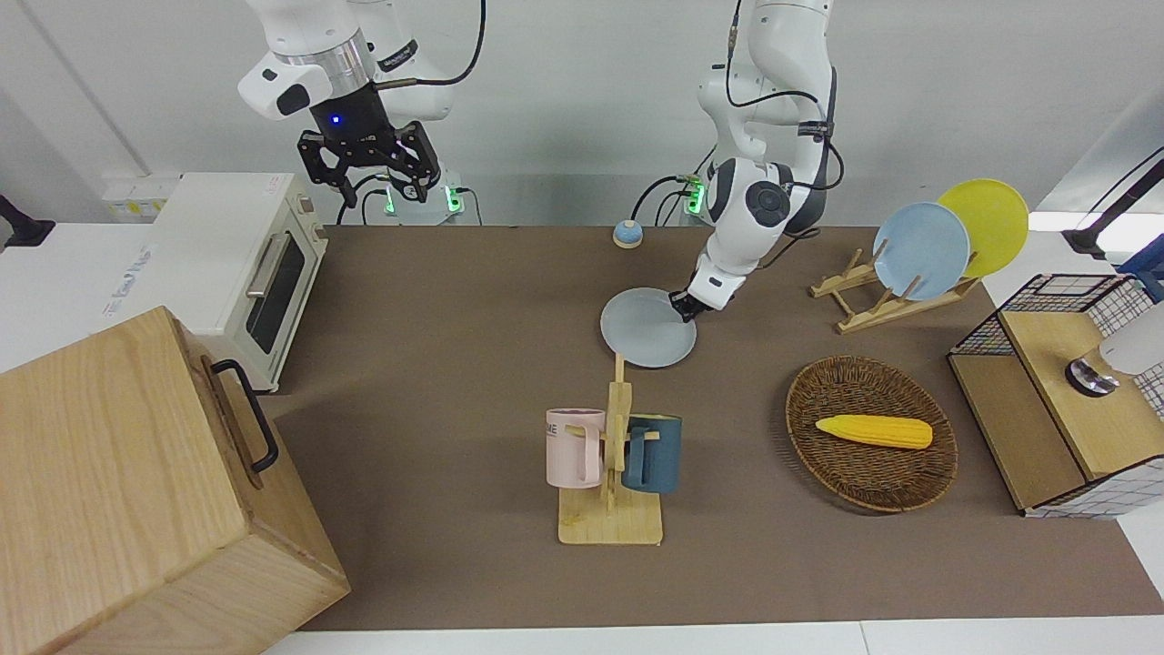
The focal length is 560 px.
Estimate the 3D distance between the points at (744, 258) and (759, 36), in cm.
32.6
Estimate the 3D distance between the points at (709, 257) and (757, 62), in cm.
30.4
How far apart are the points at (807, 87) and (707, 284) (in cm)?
32.7
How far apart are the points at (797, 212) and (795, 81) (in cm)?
19.3
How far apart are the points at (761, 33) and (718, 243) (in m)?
0.310
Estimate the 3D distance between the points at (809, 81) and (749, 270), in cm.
29.1
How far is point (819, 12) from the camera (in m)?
0.792
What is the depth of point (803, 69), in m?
0.819
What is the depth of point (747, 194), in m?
0.796
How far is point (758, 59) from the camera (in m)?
0.844
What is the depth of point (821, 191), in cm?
86.6
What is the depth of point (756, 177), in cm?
82.5
